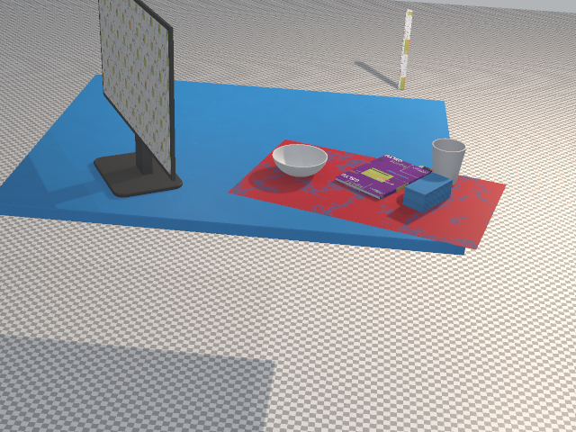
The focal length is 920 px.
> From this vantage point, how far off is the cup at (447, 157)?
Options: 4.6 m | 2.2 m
2.2 m
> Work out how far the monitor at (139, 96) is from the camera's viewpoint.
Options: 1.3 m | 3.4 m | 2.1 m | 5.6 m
2.1 m
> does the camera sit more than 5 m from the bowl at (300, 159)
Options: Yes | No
No
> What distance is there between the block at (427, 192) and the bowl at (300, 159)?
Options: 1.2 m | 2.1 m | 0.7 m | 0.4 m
0.4 m
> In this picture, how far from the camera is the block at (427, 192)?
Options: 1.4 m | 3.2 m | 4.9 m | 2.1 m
2.1 m
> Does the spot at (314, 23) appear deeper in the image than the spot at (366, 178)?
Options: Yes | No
Yes
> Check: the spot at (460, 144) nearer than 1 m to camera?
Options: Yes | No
No
